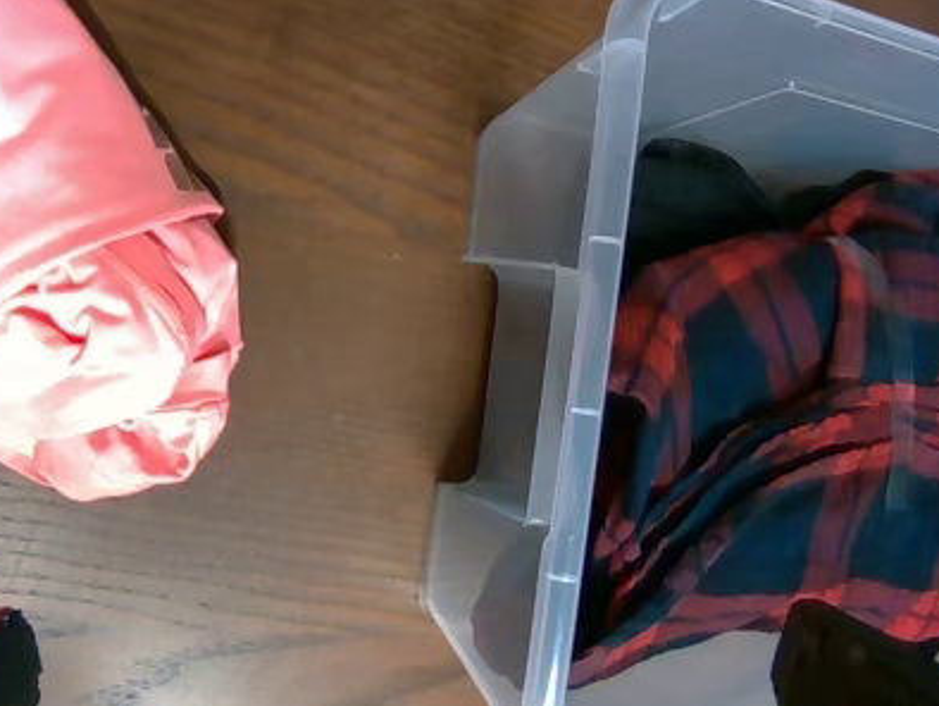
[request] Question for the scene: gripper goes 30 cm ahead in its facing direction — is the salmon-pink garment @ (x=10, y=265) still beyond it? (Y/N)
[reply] N
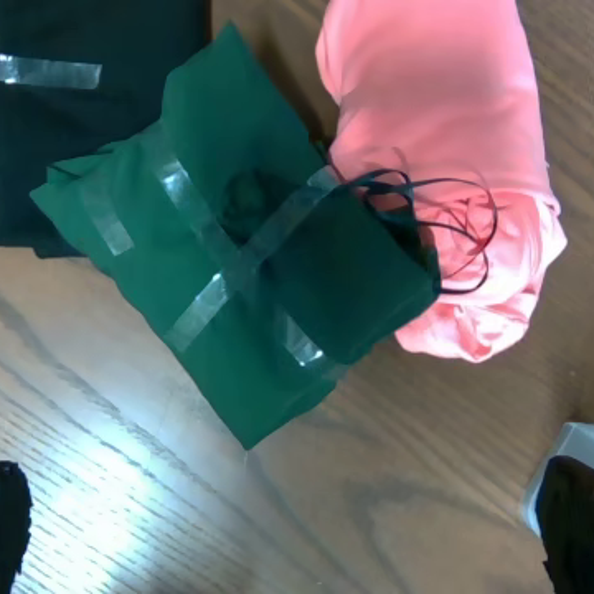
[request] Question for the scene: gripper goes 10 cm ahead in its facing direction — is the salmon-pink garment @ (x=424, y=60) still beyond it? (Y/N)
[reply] Y
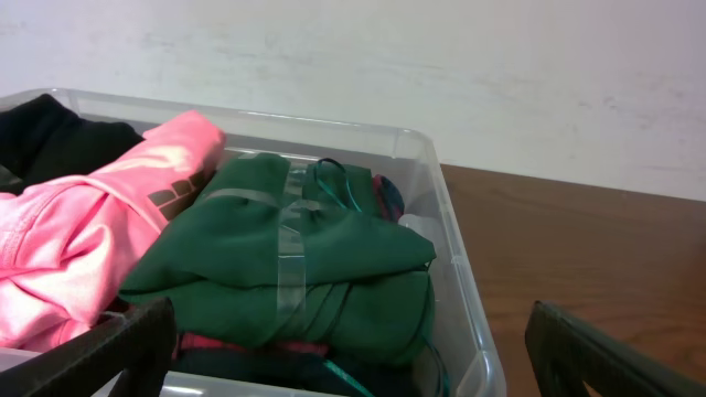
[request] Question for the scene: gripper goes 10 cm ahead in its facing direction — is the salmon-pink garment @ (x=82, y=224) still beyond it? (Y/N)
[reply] N
